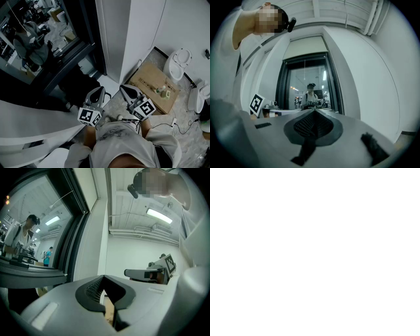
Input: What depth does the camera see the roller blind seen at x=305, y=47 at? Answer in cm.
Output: Approx. 72.9cm
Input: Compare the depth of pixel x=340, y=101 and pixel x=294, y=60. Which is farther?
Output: Pixel x=294, y=60
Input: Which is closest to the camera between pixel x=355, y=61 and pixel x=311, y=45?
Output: Pixel x=355, y=61
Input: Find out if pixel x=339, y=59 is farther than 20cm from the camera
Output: Yes
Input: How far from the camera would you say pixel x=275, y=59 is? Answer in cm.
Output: Approx. 53.0cm
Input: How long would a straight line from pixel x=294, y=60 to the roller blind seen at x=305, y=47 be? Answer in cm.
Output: Approx. 29.9cm
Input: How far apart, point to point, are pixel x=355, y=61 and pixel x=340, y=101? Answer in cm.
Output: Approx. 37.7cm
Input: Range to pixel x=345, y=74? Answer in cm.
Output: Approx. 37.5cm
